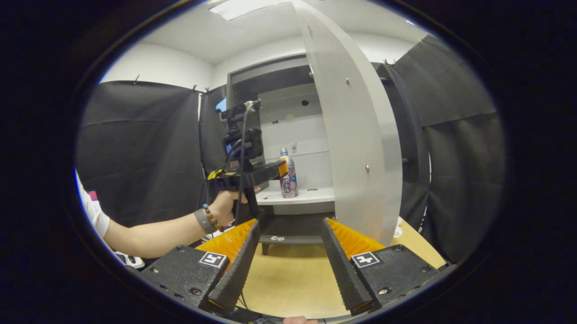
Operator: What distance separates pixel <273, 257> from the camera (mm)? Reply in plain English.
Robot: Its depth is about 509 mm.
Operator: I'd like the distance from the camera to pixel <198, 73>. Answer in mm. Reply in plain English.
Robot: Somewhere near 1023 mm.
Operator: State how much farther from the camera pixel <248, 91> is than pixel <258, 203>. Answer in mm. Reply in plain English.
Robot: Roughly 114 mm.
Operator: So how far away from us is pixel <313, 225> in this picture (mm)? Reply in plain English.
Robot: I'd estimate 616 mm.
